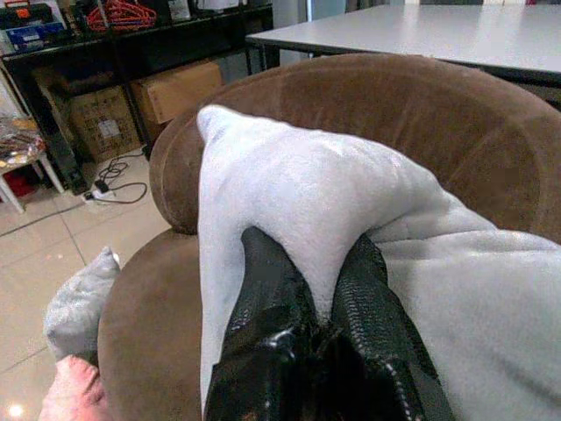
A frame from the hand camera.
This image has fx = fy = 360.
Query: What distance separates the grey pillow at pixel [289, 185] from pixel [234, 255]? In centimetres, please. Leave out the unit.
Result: 3.1
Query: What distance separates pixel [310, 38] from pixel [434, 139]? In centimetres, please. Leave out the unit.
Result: 59.3
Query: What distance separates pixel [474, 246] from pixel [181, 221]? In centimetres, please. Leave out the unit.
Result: 81.4
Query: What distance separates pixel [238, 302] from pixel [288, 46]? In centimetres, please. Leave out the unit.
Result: 105.9
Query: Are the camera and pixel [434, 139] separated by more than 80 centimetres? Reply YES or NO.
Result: NO
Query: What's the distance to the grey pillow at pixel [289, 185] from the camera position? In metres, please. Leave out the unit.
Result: 0.079
